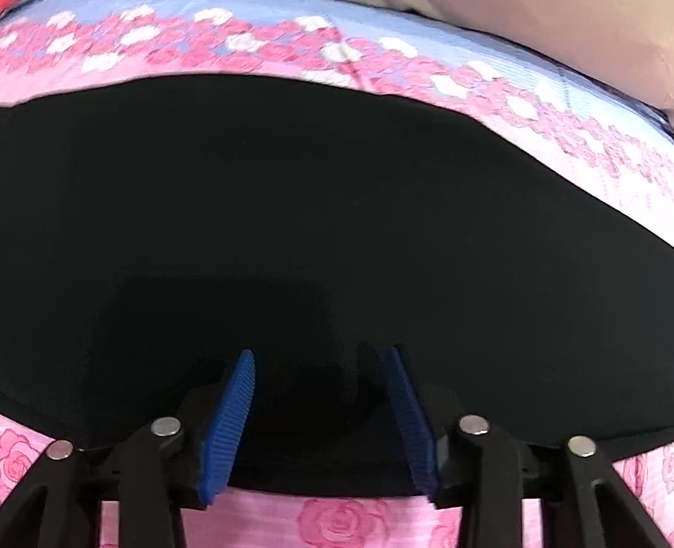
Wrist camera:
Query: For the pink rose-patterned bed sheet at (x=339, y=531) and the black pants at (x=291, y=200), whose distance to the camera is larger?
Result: the black pants
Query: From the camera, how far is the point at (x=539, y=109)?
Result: 36.0 cm
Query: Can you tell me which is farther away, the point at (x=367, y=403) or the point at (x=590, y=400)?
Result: the point at (x=590, y=400)
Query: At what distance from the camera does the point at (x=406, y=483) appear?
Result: 14.2 cm
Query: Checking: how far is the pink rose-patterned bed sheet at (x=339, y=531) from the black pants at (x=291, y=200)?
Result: 15.5 cm
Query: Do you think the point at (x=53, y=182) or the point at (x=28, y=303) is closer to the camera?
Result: the point at (x=28, y=303)
